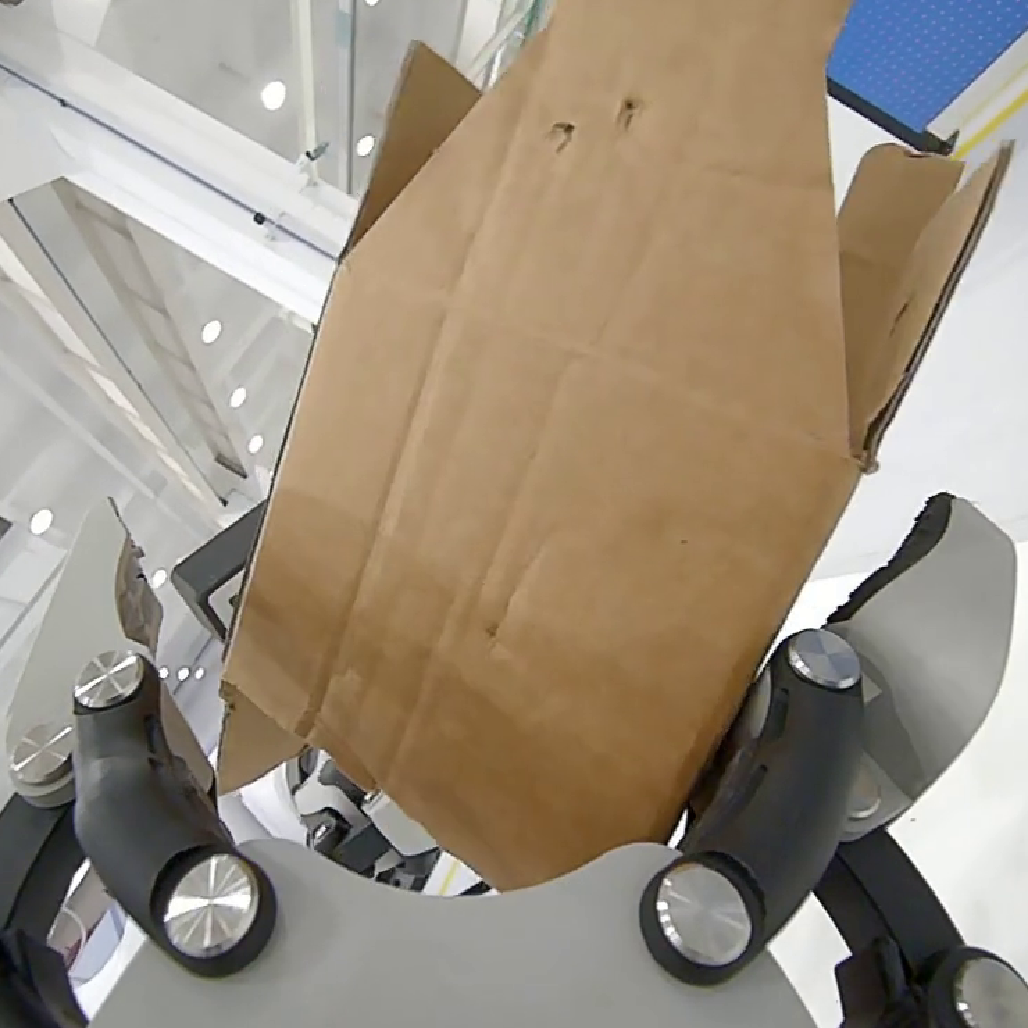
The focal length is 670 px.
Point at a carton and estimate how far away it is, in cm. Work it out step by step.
Location: (609, 367)
Edges: (340, 267), (870, 462)
Size in pixels = √((870 - 340)² + (462 - 267)²) = 565 px
True size ≈ 9.5 cm
Depth = focal length × true size / size in pixels = 670 × 9.5 / 565 = 11.3 cm
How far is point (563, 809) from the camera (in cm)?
10.8
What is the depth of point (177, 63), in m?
3.890
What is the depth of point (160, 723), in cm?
8.7
